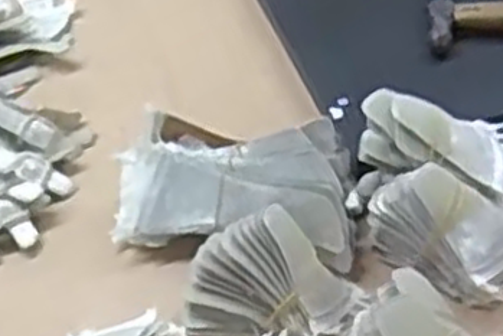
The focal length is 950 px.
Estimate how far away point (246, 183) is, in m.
0.690
